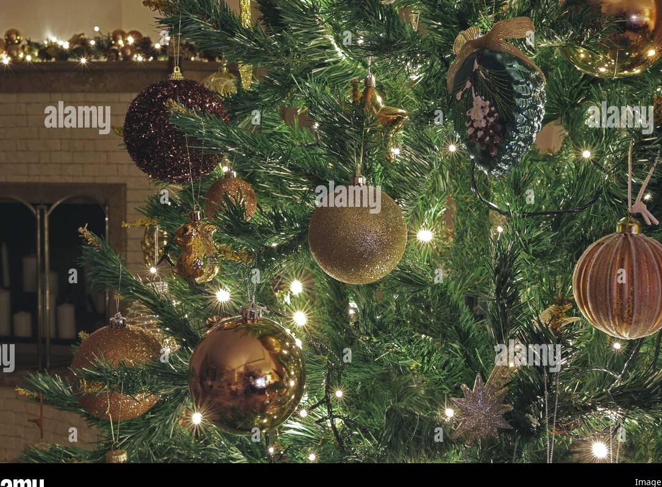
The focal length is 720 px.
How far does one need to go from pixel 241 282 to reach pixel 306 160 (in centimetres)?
21

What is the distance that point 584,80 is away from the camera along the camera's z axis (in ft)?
3.12

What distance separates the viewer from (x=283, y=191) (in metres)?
1.03

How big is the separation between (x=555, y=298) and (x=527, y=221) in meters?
0.10

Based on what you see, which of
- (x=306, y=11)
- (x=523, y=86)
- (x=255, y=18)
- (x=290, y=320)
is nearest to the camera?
(x=523, y=86)

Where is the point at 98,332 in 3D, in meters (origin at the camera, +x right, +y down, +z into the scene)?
(-0.38, 0.14, 1.18)

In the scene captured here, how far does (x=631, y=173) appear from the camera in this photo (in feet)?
2.79

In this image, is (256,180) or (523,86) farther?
(256,180)

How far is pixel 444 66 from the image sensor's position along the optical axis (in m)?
0.93

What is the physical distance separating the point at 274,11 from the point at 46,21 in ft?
9.54

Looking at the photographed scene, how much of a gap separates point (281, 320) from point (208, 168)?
256mm

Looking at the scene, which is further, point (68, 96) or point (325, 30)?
point (68, 96)

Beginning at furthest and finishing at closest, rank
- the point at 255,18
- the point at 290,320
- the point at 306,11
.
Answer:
the point at 255,18
the point at 290,320
the point at 306,11

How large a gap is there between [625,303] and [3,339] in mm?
3487

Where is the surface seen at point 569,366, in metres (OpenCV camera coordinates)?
(0.30, 0.15, 0.90)

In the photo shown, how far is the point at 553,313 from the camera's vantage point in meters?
0.85

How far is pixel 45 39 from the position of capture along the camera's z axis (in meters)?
3.47

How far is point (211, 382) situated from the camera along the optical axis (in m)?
0.87

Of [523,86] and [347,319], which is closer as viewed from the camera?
[523,86]

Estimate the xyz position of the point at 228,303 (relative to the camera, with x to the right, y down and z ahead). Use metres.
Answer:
(-0.16, 0.10, 1.16)

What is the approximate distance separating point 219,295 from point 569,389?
54 centimetres

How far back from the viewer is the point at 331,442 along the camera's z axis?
3.41ft

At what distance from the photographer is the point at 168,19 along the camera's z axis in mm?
965
